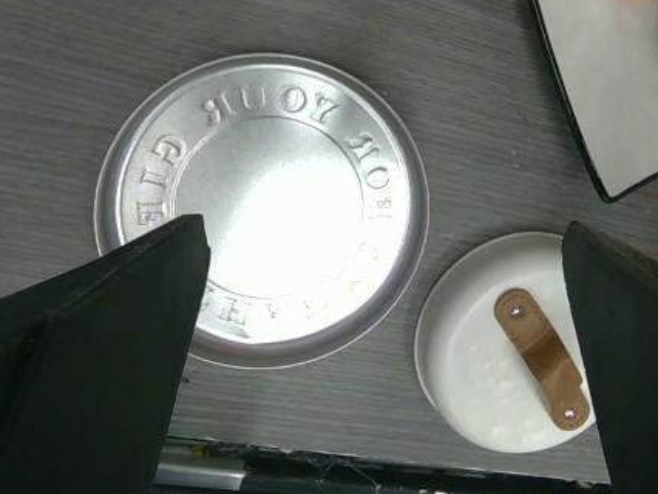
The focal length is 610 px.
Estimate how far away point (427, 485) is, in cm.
31.2
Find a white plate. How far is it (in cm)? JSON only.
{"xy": [624, 99], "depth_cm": 27.3}
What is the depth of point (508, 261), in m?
0.275
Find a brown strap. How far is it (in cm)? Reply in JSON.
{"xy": [516, 340], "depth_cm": 27.3}
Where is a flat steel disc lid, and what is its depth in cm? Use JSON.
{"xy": [261, 206], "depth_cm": 26.5}
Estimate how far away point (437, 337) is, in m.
0.274
